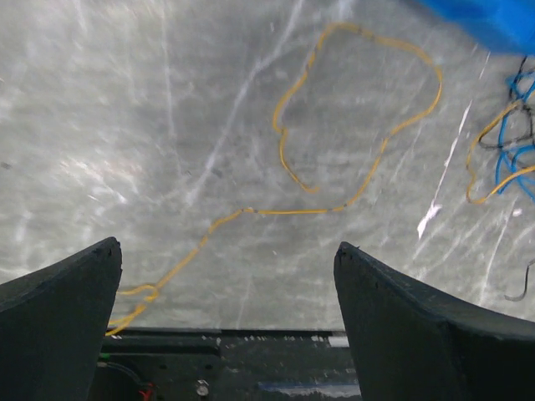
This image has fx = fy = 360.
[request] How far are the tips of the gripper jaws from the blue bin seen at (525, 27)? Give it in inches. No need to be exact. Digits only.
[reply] 8
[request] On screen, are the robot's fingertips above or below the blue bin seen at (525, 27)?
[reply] below
